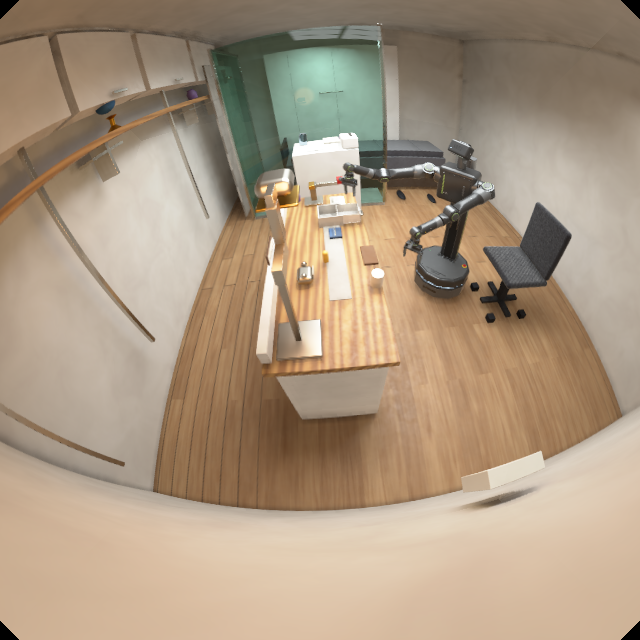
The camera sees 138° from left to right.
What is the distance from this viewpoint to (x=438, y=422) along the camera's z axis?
162.7 cm

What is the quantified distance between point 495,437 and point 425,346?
36.19 inches

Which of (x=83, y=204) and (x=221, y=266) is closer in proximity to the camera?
(x=83, y=204)

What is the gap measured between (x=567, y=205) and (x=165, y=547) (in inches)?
144.57

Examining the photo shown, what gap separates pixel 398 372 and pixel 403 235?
1.78 m

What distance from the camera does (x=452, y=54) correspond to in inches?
94.37

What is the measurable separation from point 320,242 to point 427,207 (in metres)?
2.42

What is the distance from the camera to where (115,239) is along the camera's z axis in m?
1.46

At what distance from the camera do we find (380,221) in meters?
3.15

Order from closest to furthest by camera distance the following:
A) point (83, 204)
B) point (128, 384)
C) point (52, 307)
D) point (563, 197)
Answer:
point (52, 307) → point (83, 204) → point (128, 384) → point (563, 197)

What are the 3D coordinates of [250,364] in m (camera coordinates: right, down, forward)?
(-0.569, 0.365, 2.098)

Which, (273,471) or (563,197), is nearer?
(273,471)

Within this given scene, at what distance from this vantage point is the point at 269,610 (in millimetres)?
114

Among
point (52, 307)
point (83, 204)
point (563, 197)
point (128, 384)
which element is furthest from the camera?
point (563, 197)

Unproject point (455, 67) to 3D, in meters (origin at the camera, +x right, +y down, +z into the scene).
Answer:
(2.304, -4.293, 2.590)

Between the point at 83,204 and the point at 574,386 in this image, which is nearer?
the point at 83,204

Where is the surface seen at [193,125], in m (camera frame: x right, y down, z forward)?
(-1.603, -2.464, 2.449)

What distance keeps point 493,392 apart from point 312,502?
5.017 ft

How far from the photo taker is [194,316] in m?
2.51

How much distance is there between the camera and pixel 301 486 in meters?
1.48

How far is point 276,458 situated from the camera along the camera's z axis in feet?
5.30

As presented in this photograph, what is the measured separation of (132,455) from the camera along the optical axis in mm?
1380

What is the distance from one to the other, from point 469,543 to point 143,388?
214.4 centimetres
